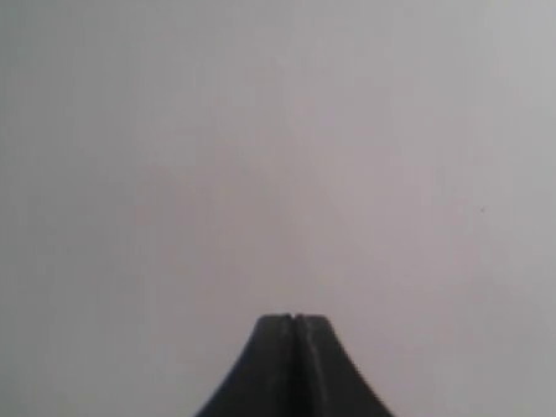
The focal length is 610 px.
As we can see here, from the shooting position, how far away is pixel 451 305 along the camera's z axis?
733 mm

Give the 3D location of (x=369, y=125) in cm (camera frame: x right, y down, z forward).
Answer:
(10.9, -9.9, 72.1)

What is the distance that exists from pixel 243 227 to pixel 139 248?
0.404 feet

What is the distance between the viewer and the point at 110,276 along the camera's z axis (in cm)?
71.5

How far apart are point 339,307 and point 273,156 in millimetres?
196

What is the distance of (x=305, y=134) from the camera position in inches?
28.34

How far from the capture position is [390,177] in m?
0.723

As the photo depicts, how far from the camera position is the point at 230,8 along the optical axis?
2.338ft

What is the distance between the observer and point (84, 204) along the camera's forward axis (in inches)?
28.12

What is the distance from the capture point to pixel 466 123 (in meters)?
0.721

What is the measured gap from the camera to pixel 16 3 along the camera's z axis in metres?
0.706

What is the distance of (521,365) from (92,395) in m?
0.508

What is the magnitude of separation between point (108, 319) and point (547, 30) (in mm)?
617

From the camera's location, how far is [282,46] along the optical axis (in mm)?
716

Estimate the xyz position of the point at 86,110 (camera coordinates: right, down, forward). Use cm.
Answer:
(-22.2, -11.4, 71.3)

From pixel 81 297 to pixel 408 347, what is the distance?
0.389 meters

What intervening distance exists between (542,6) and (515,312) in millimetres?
365

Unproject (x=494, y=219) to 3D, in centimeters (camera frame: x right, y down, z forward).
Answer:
(26.0, 1.3, 72.8)
